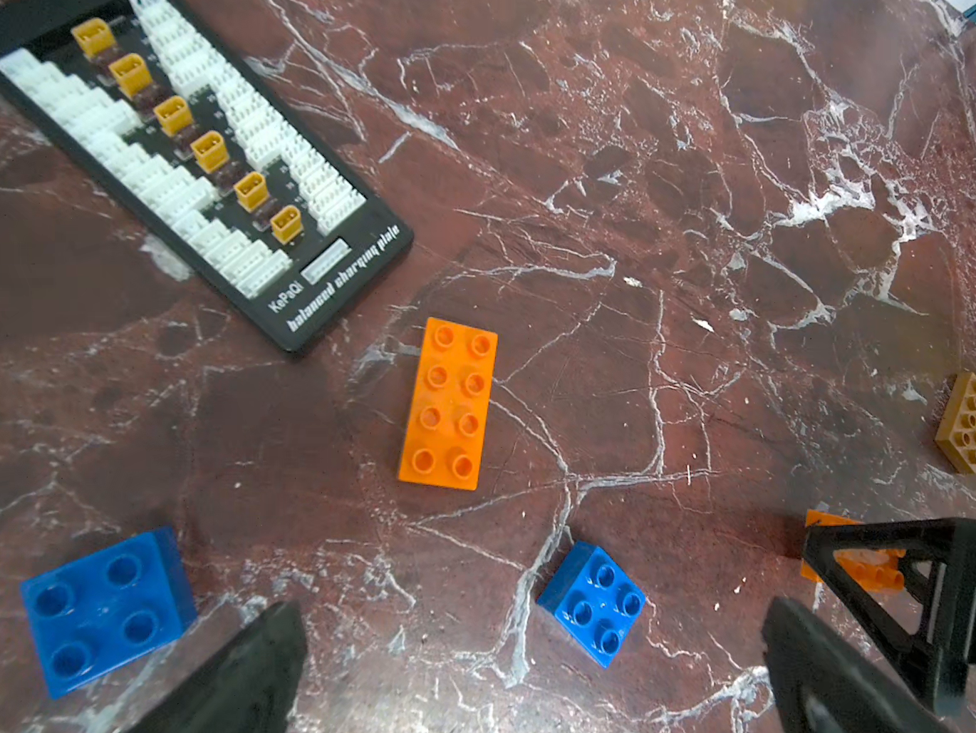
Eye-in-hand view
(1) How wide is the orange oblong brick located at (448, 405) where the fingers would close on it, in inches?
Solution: 1.2 inches
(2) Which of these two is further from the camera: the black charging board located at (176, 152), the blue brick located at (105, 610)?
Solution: The black charging board
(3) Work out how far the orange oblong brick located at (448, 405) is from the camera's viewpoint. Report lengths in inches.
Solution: 7.8 inches
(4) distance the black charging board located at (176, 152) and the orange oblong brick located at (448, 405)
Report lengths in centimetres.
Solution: 13.1 centimetres
